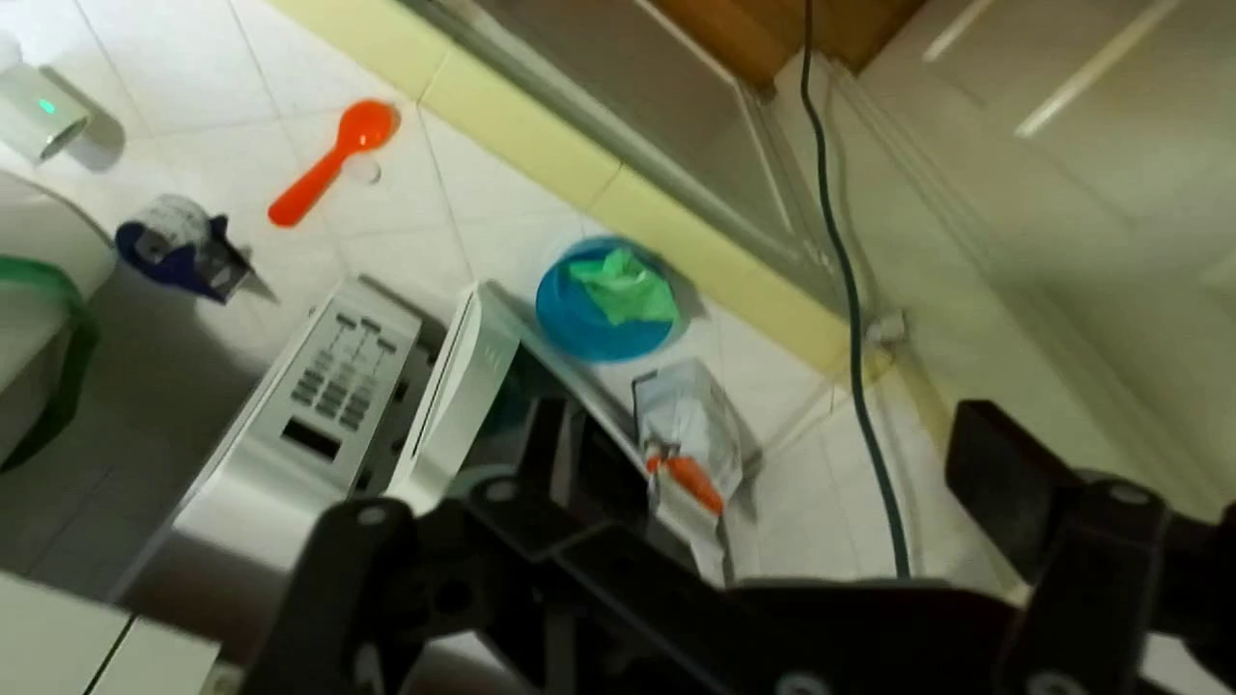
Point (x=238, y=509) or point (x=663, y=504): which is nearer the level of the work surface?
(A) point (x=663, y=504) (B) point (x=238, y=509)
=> A
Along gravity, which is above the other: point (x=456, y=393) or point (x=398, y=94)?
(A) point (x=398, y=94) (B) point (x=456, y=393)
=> B
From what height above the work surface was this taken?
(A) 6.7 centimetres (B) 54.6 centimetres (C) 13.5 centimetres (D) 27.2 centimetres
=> B
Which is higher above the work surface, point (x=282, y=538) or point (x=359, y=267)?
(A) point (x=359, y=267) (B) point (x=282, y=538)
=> B
